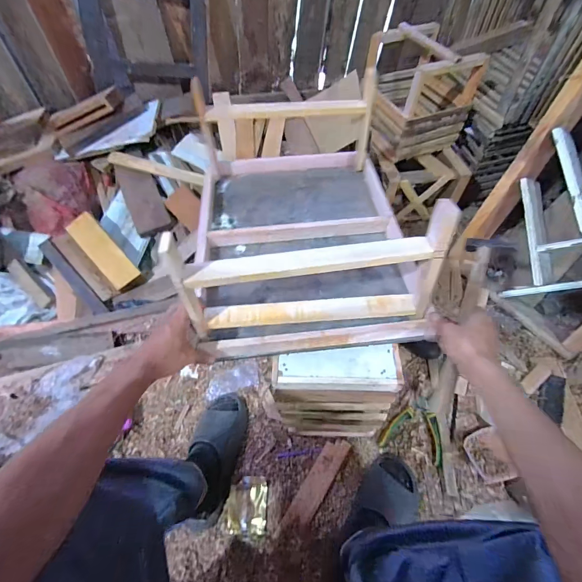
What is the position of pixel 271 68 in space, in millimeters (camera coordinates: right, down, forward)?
(-73, -844, 1271)

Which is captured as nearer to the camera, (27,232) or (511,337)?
(511,337)

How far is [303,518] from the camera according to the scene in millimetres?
660

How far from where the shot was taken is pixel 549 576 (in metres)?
0.267

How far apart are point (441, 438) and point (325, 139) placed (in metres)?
0.934

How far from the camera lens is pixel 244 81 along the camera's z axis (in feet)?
4.207

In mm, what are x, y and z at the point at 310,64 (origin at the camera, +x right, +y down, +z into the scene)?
(75, -872, 1288)

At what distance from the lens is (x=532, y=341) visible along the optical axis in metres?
0.836

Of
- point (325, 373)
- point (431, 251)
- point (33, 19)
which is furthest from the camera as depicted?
point (33, 19)

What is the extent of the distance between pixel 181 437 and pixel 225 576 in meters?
0.278

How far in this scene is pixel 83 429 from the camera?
30.0 centimetres

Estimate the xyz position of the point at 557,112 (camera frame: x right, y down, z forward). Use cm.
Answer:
(62.4, -41.9, 78.5)

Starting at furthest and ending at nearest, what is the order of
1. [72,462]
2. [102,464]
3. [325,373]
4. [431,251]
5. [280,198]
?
[280,198] → [325,373] → [431,251] → [102,464] → [72,462]

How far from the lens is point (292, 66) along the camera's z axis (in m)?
1.281

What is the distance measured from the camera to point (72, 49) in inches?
39.32

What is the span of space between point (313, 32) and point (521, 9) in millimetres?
652

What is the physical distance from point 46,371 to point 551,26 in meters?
1.375

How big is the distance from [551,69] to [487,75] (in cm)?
25.1

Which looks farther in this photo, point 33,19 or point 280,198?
point 33,19

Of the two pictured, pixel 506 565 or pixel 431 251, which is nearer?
pixel 506 565

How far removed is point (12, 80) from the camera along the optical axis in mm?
1045

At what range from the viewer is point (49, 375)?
2.651 ft

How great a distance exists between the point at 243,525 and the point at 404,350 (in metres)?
0.518
